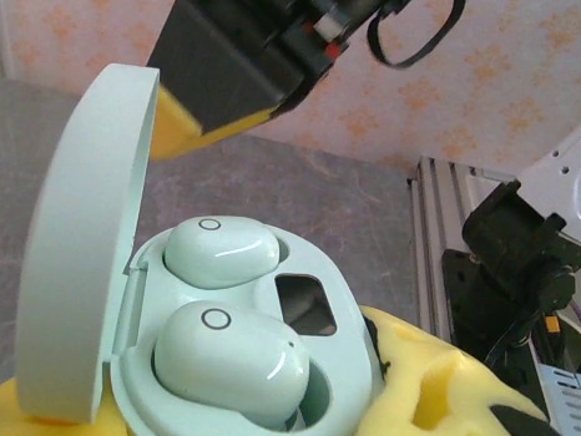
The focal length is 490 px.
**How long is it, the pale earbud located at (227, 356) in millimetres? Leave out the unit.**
20

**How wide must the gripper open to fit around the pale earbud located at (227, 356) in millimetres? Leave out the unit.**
13

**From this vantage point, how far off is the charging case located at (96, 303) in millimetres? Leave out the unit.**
54

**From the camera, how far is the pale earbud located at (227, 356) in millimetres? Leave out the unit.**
61

